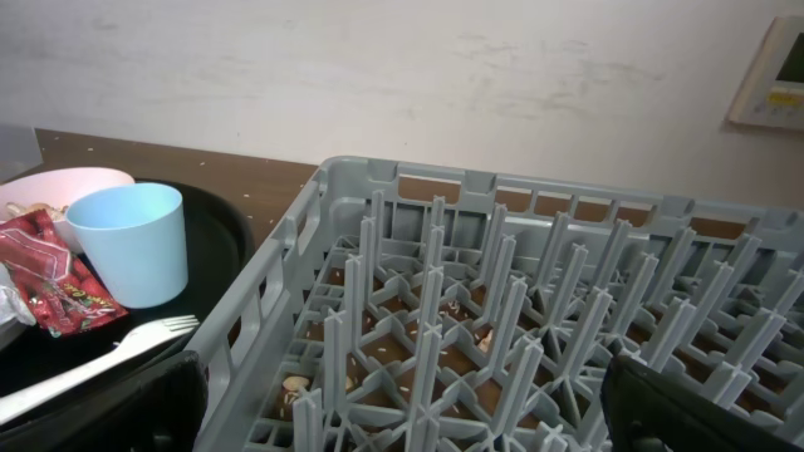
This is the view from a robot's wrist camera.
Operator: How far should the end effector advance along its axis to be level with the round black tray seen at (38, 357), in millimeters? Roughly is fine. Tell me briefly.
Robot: About 148 mm, forward only.
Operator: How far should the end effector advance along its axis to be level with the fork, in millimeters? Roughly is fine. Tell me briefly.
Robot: About 169 mm, forward only.
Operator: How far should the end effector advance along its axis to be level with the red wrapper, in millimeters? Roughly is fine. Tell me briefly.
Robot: About 183 mm, forward only.
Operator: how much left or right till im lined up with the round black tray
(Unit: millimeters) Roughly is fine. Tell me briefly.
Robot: Just about 257 mm to the left.
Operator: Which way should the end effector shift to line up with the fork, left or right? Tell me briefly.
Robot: Easy: left.
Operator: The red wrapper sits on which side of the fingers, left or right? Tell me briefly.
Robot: Looks like left.
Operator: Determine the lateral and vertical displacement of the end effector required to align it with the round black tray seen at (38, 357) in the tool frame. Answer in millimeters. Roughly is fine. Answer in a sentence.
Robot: It's 257 mm to the left and 133 mm down in the gripper's frame.
